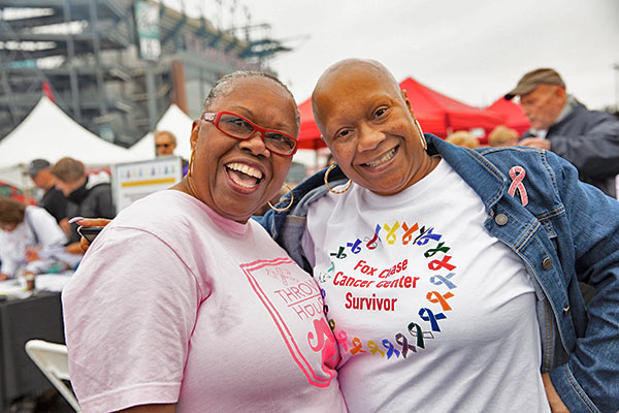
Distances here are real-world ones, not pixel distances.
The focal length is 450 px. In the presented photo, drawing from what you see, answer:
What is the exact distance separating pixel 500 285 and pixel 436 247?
23cm

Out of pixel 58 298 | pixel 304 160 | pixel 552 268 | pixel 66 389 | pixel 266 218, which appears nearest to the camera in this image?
pixel 552 268

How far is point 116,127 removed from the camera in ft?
120

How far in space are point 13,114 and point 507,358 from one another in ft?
129

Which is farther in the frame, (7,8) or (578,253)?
(7,8)

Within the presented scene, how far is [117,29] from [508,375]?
136 ft

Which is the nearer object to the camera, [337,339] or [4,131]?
[337,339]

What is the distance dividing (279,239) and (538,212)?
1.00 metres

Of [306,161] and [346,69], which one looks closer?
[346,69]

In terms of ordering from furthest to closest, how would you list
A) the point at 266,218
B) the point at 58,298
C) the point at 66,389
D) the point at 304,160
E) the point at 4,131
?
1. the point at 4,131
2. the point at 304,160
3. the point at 58,298
4. the point at 66,389
5. the point at 266,218

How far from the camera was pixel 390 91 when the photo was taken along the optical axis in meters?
1.61

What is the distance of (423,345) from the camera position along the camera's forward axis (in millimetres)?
1410

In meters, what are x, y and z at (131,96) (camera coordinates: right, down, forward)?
(-15.39, -9.50, 38.56)

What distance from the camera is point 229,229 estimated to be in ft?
4.98

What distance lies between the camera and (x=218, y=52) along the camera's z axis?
4375 cm

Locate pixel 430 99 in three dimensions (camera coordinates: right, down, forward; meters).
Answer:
(1.93, -1.70, 7.12)

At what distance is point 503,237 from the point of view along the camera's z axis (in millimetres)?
1460

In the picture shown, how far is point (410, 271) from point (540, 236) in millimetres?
439

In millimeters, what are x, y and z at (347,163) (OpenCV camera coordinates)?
(140, -159, 1654)

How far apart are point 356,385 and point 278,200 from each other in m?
0.99

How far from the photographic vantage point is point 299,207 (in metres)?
1.94

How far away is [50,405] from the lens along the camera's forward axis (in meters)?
3.85

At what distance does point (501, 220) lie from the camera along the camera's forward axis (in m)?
1.48
